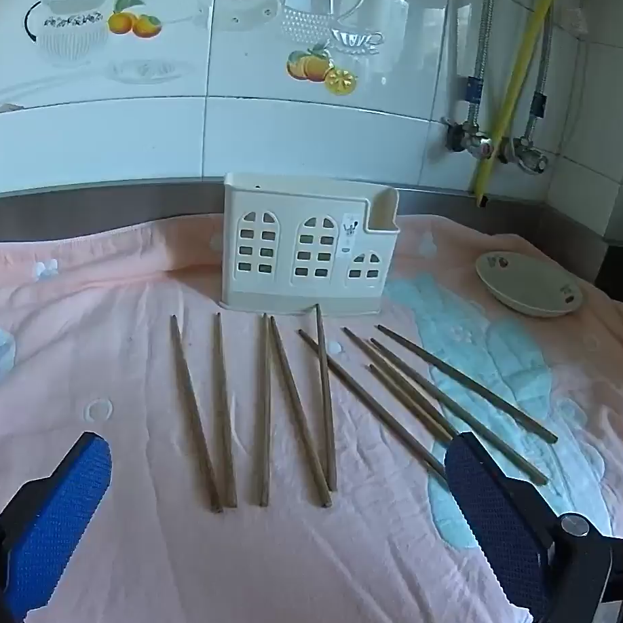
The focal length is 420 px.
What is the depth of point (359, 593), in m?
0.218
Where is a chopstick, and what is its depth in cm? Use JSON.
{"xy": [457, 374], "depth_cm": 40.6}
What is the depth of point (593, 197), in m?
0.579
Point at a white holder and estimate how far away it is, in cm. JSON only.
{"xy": [303, 243], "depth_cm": 42.7}
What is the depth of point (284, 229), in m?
0.418
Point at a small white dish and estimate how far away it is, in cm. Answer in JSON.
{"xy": [533, 286], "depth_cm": 58.9}
